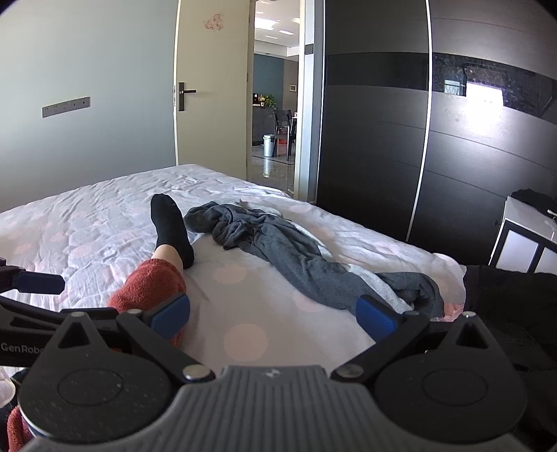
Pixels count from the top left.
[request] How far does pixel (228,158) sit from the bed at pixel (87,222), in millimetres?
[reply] 1883 millimetres.
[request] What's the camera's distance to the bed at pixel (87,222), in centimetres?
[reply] 73.0 centimetres.
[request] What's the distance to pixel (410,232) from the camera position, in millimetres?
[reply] 1521 millimetres.
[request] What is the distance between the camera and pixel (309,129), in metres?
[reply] 1.896 metres.
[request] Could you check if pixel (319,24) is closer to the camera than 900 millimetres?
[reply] Nope.
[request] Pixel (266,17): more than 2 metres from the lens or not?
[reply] Yep.
